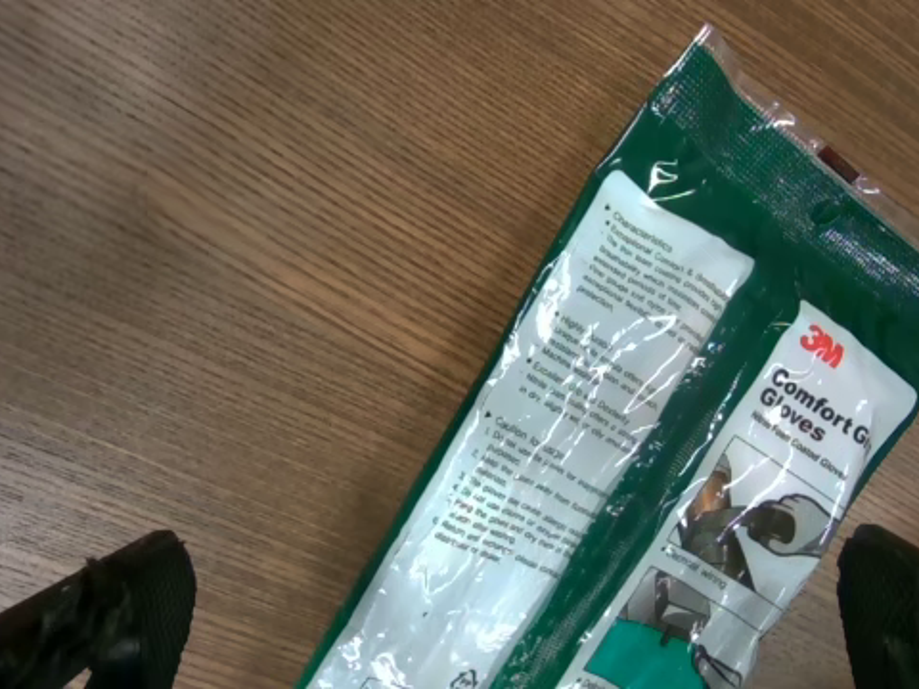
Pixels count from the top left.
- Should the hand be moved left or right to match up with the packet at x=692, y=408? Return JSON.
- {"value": "right"}
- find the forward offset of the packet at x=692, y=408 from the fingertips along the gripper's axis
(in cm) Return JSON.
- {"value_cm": 8.9}
